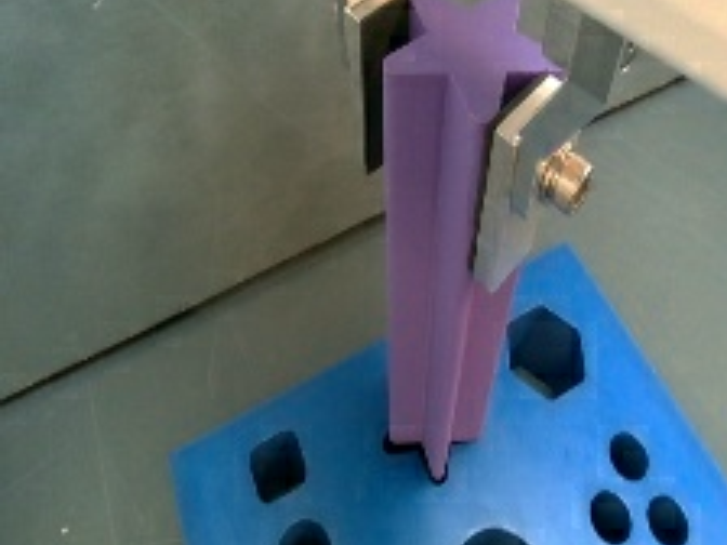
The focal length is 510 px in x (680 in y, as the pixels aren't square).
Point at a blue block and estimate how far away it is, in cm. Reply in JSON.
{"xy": [640, 543], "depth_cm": 22.1}
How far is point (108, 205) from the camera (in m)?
0.292
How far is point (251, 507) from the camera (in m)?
0.220
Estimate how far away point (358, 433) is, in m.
0.239
